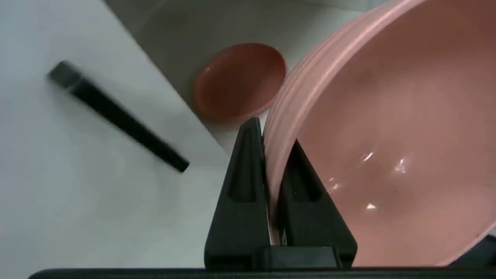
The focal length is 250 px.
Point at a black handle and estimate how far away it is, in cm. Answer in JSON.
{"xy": [116, 116], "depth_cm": 13.4}
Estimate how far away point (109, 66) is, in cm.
13.6
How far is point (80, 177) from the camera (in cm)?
14.6
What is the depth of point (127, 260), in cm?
20.1
